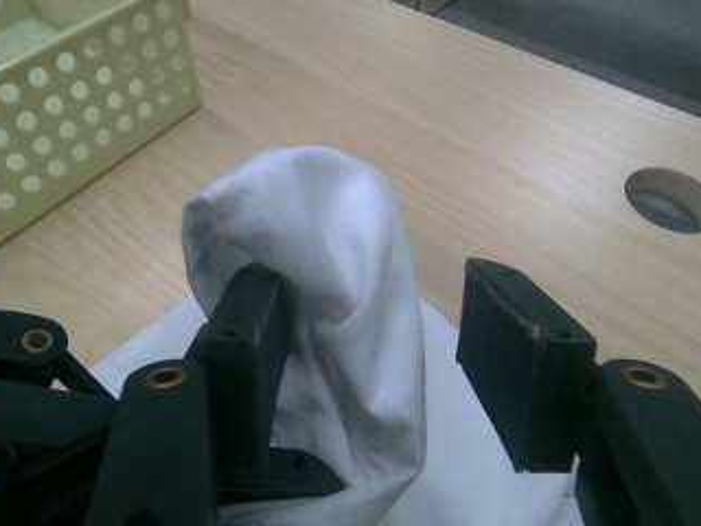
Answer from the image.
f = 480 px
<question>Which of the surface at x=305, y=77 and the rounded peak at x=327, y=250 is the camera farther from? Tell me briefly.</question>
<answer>I think the surface at x=305, y=77.</answer>
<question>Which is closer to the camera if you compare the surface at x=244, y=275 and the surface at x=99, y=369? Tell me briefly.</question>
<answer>The surface at x=244, y=275 is closer.</answer>
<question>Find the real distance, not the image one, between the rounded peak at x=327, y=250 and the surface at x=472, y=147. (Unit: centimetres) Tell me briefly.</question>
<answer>roughly 23.5 cm</answer>
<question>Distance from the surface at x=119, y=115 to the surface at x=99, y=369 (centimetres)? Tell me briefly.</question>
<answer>Somewhere around 14.2 cm.</answer>
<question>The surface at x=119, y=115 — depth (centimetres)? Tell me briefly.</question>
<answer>Depth: 26.0 cm.</answer>
